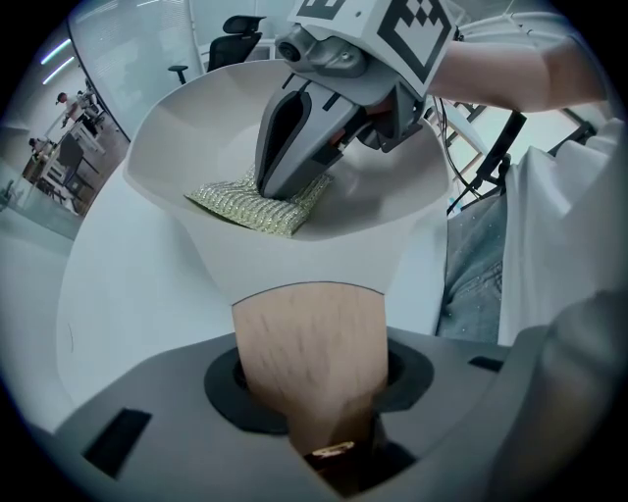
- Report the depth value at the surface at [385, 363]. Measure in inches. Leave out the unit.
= 2.2
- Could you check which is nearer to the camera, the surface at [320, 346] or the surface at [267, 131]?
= surface at [320, 346]
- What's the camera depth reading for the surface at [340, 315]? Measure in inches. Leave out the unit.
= 2.4
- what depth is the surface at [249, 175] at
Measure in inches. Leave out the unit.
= 5.5
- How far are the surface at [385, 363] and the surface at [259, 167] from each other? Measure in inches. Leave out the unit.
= 6.3
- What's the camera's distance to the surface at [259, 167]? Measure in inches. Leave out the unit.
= 4.5
